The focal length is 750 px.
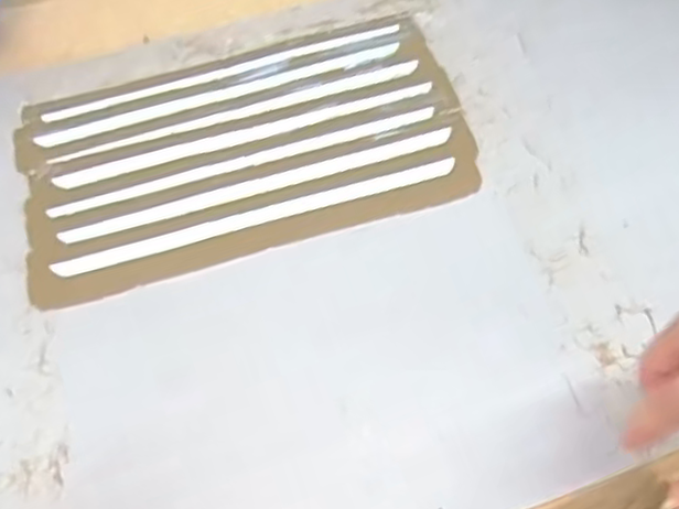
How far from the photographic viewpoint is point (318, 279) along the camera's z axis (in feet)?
1.365

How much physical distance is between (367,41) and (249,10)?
90 millimetres

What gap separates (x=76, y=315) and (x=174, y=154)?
11.5 centimetres

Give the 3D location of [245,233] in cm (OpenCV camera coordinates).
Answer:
(-5.4, -1.2, 44.0)

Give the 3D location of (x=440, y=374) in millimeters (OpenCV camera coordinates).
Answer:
(52, 61, 385)

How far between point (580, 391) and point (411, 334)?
91 mm

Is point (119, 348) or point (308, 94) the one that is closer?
point (119, 348)

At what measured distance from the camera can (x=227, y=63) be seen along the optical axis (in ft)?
1.644

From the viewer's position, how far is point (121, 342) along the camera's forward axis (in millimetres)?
404

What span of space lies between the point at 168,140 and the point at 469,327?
0.220 metres

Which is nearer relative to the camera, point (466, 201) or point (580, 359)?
point (580, 359)

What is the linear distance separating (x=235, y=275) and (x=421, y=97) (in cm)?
16.6

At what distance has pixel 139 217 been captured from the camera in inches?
17.56

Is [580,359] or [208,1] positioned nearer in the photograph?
[580,359]

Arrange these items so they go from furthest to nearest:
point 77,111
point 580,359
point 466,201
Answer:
point 77,111
point 466,201
point 580,359

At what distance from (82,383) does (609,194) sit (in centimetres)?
31.0

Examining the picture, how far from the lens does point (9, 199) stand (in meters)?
0.450

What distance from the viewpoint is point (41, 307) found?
0.417 meters

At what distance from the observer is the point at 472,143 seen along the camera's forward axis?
458 millimetres

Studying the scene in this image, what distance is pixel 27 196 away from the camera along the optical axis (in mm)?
453

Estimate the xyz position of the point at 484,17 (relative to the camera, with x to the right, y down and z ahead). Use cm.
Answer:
(10.0, -16.3, 51.3)

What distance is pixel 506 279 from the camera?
16.11 inches

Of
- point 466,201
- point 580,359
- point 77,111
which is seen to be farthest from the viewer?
point 77,111
